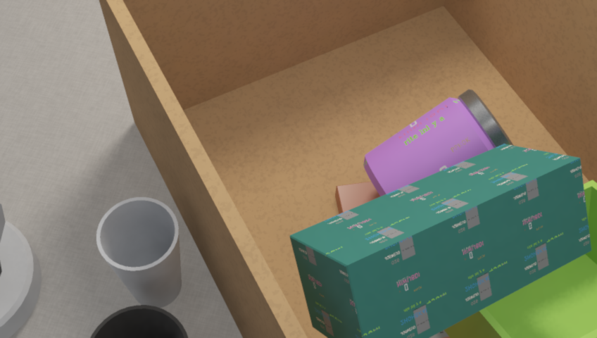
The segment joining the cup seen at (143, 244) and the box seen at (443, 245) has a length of 31.3 centimetres.
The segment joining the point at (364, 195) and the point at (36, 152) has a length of 34.2 centimetres.
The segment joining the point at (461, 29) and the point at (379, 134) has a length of 18.2 centimetres.
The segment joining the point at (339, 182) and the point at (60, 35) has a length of 36.9 centimetres.
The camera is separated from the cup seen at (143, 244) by 67.0 centimetres.
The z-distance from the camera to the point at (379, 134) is 78.5 centimetres.
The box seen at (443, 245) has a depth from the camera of 46.0 centimetres.
